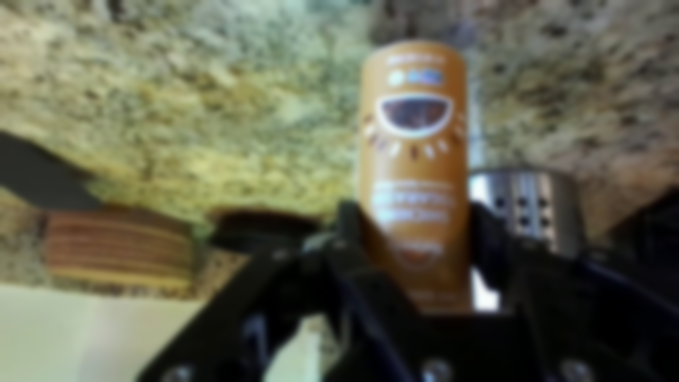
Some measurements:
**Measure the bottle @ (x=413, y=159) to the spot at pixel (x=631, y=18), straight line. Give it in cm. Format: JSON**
{"result_cm": 11.8}

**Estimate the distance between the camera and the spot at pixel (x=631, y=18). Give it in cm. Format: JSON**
{"result_cm": 16.9}

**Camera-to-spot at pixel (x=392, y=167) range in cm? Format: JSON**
{"result_cm": 15.1}

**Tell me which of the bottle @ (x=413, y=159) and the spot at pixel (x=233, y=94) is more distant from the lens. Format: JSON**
{"result": "spot at pixel (x=233, y=94)"}

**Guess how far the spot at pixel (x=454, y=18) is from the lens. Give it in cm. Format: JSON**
{"result_cm": 17.5}

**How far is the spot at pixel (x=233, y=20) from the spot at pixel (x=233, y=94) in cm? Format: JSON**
{"result_cm": 6.3}

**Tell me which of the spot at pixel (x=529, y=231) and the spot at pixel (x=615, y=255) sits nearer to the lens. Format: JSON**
{"result": "spot at pixel (x=615, y=255)"}

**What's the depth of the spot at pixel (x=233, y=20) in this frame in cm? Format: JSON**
{"result_cm": 18.2}

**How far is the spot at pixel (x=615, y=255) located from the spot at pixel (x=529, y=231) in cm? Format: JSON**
{"result_cm": 18.3}

